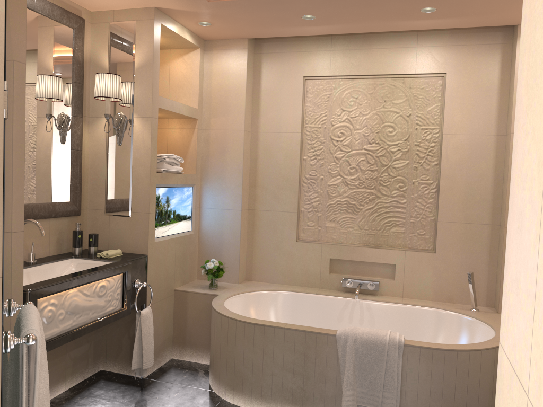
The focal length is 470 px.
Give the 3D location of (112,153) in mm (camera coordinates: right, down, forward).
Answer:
(-1088, -343, 3222)

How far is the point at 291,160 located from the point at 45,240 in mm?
1879

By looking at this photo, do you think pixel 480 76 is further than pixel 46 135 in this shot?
Yes

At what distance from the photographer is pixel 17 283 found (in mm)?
1788

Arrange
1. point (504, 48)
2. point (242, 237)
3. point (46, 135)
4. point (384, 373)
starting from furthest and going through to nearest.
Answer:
point (242, 237) > point (504, 48) > point (46, 135) > point (384, 373)

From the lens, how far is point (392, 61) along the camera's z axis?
3.53m

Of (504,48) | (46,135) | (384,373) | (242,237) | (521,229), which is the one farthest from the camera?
(242,237)

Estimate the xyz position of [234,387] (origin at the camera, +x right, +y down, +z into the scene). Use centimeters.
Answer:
(-23, 113, 290)

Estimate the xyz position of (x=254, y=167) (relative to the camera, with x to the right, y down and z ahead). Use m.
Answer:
(-0.14, -0.30, 3.89)

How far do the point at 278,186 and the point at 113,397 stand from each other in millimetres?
1927

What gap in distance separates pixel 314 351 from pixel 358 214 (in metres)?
1.31

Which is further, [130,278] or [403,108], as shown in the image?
[403,108]

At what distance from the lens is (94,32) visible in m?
3.23

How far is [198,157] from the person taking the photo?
12.5ft

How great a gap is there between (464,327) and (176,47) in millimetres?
3002

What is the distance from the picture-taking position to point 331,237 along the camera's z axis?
12.3 ft

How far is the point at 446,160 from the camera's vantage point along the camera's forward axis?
344 cm

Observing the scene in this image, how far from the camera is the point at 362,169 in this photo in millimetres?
3652

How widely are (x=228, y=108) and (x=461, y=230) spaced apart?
6.59ft

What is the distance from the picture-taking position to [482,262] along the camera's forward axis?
3.40 meters

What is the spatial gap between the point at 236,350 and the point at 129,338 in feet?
2.78

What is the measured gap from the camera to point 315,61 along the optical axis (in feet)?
12.1
